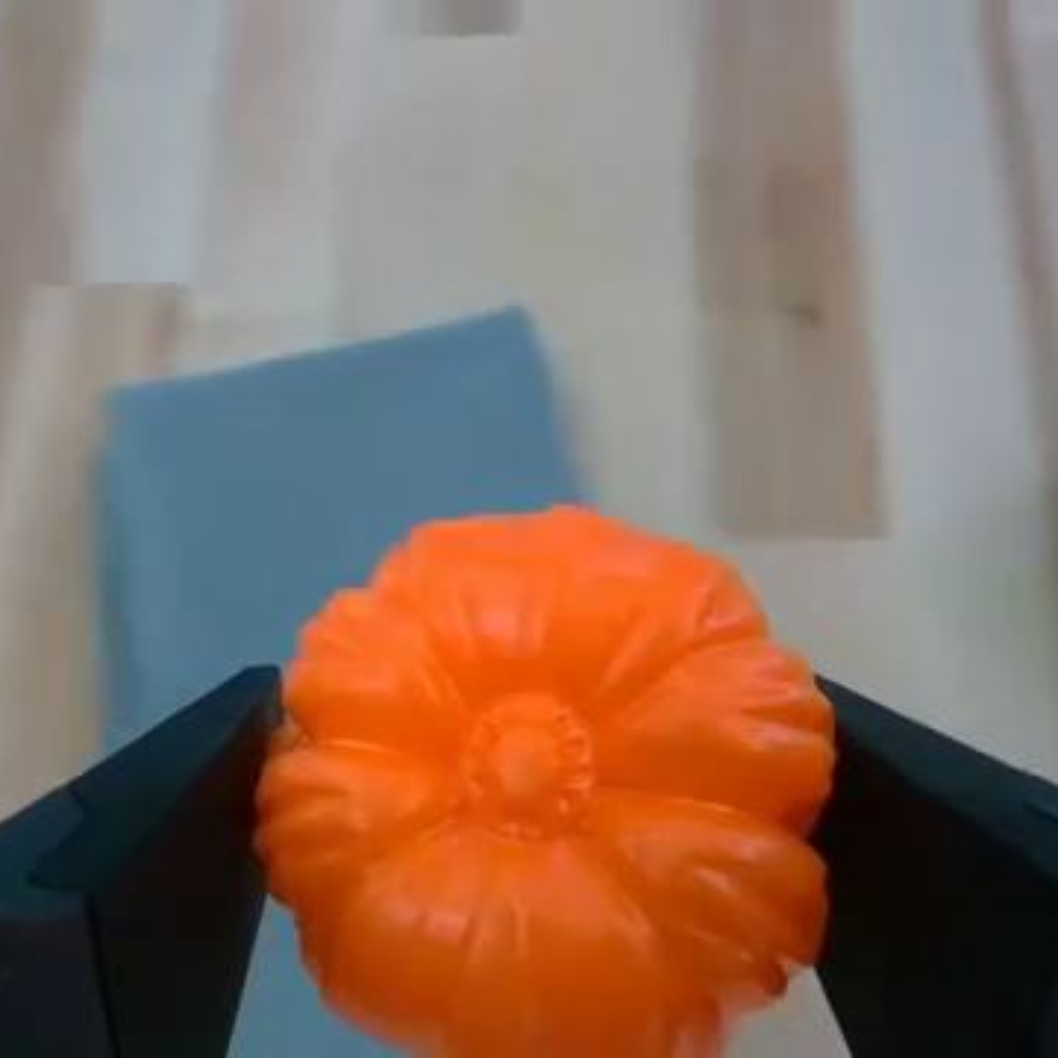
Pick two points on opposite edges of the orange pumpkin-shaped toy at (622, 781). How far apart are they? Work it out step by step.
Physical span ≈ 4.7 cm
Opposite edges: (257, 781), (833, 781)
Span in the image = 833 − 257 = 576 px
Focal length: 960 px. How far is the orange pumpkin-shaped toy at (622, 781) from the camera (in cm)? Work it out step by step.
Depth = focal length × physical span ÷ span in the image = 960 × 4.7 ÷ 576 = 7.8 cm
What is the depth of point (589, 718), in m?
0.08
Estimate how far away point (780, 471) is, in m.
0.22
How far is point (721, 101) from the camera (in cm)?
25.7
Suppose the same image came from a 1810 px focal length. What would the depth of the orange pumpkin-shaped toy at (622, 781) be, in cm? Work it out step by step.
Depth = focal length × physical span ÷ span in the image = 1810 × 4.7 ÷ 576 = 14.8 cm
